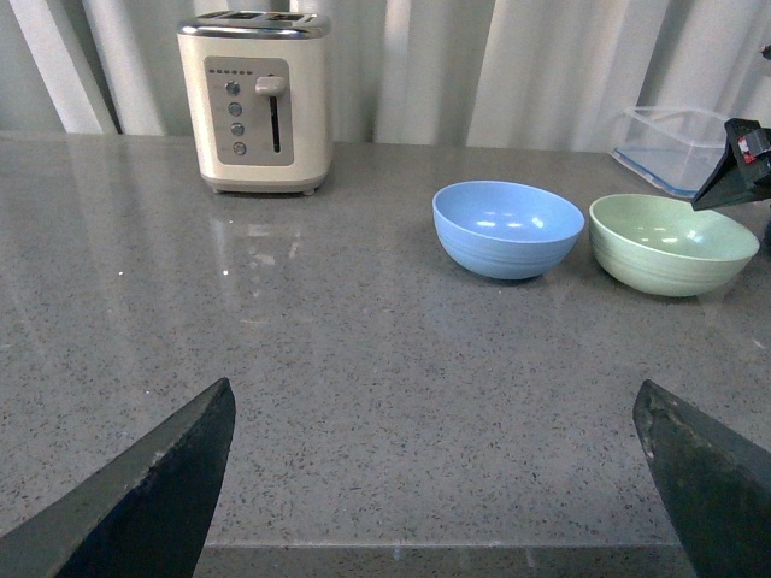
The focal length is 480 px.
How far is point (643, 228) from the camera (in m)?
0.49
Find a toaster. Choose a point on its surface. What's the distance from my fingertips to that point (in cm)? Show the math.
Where the fingertips would meet: at (427, 397), depth ≈ 10.2 cm
Toaster: at (255, 104), depth ≈ 49.4 cm
Forward = object depth − fingertip depth = 49.4 − 10.2 = 39.2 cm
Right of the fingertips ≈ -14.2 cm
Down from the fingertips ≈ -22.0 cm
Total distance = √(forward² + right² + down²) = √(39.2² + (-14.2)² + (-22.0)²) = 47.1 cm
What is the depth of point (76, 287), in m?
0.40
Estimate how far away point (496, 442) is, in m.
0.28
